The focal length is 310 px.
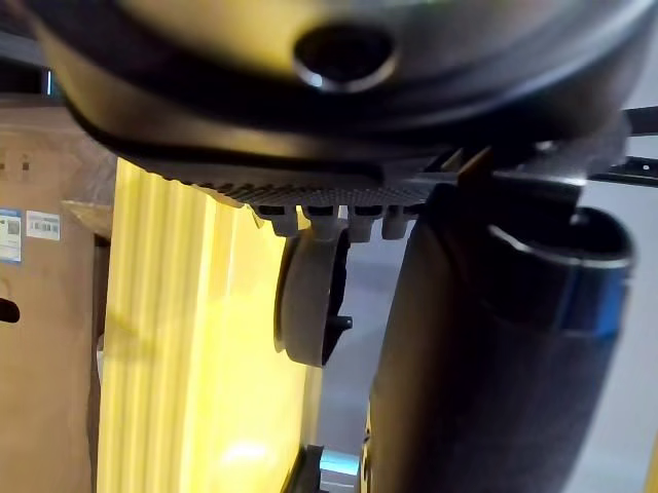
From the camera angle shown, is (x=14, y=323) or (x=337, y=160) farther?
(x=14, y=323)

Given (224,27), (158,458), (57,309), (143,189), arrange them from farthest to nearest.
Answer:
(57,309), (158,458), (143,189), (224,27)

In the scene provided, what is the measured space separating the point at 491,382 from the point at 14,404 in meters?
0.637

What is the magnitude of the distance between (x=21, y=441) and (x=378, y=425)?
2.096ft

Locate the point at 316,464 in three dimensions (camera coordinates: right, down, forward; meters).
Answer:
(-0.036, 0.289, 0.449)

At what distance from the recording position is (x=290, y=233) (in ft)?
0.444

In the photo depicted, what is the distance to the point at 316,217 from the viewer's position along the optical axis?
0.369 feet

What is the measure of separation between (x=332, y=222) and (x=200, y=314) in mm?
77

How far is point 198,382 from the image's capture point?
0.152 m

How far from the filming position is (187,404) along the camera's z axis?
0.149m

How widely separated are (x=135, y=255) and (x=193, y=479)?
11.7cm

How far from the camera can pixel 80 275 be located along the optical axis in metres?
0.362

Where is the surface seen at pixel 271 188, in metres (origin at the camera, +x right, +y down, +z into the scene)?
(-0.015, -0.017, 0.069)

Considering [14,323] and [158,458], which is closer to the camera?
[158,458]

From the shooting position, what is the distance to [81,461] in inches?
16.78

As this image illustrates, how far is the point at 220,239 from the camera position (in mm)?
148

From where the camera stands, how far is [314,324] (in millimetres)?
254

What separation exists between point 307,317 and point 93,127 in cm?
21.5

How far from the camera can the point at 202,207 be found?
133mm

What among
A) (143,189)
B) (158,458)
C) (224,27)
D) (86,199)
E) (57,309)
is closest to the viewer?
(224,27)

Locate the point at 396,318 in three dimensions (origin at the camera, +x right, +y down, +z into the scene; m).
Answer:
(0.011, 0.011, 0.063)

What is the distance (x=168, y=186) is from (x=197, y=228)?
0.020m

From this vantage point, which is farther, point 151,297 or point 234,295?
point 234,295
